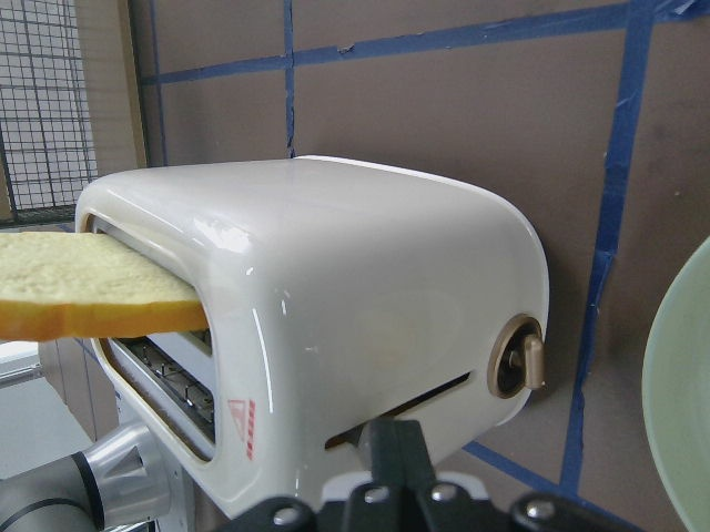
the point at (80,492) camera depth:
635 mm.
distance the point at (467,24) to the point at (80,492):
684 mm.
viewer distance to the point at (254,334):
159 mm.
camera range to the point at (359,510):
107 mm.
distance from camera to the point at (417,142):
307 mm.
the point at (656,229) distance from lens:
220 mm.
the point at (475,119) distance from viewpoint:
275 mm.
